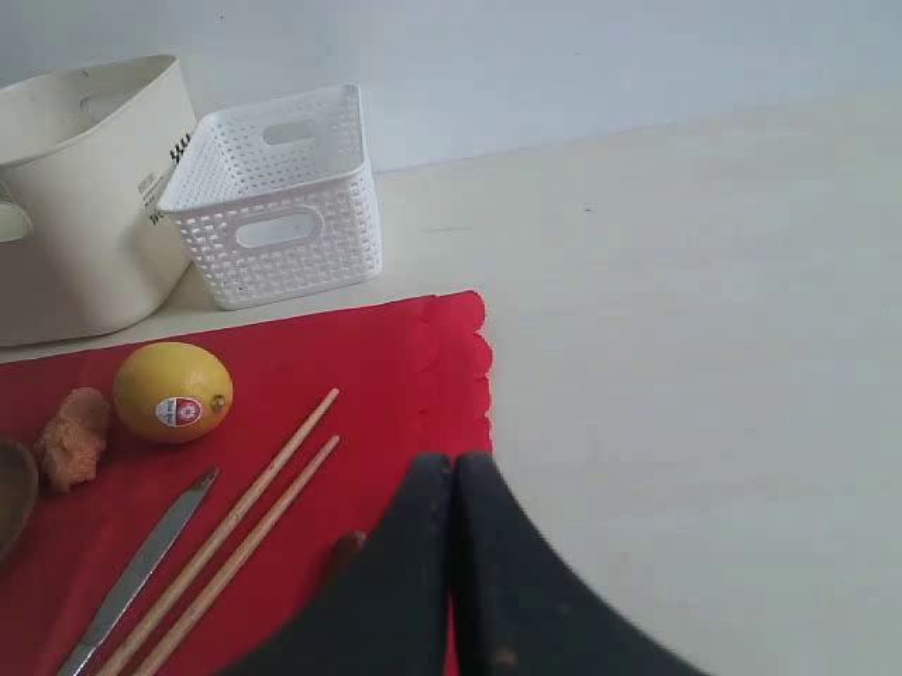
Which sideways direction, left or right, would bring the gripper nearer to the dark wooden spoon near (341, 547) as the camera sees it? left
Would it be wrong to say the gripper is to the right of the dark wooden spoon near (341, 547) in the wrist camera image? no
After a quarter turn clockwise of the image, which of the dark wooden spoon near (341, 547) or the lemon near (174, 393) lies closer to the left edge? the dark wooden spoon
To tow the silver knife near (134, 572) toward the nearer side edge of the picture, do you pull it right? no
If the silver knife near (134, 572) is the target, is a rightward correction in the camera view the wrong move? yes
